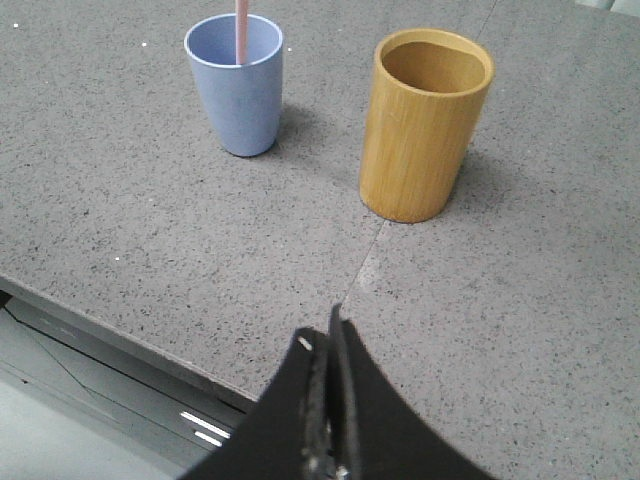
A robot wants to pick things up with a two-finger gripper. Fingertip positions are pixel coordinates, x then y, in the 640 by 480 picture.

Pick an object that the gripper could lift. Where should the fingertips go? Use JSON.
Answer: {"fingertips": [[365, 86], [488, 107]]}

